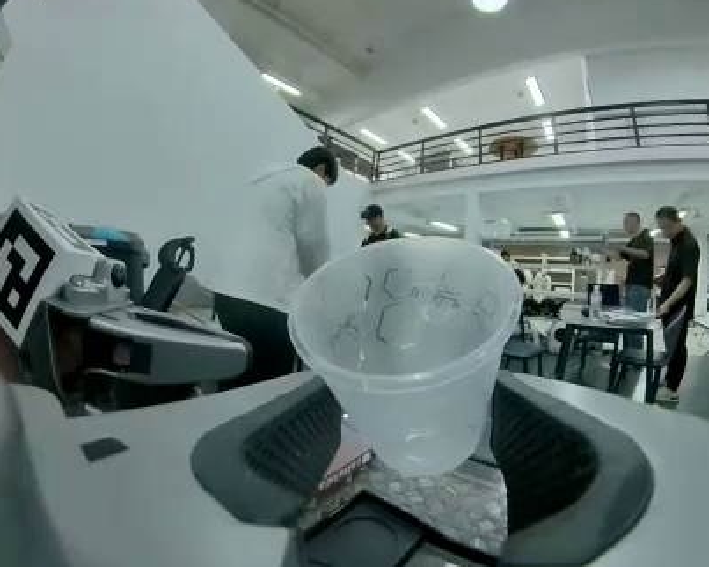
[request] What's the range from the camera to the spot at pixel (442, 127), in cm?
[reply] Approx. 649.0 centimetres
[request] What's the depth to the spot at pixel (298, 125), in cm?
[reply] Approx. 266.7 centimetres
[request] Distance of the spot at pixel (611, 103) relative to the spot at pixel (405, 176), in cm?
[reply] Approx. 384.0 centimetres
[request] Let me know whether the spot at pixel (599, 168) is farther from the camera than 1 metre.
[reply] Yes
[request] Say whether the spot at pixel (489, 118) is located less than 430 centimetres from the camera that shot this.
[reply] No
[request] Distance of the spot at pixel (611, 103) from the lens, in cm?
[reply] Approx. 234.4 centimetres
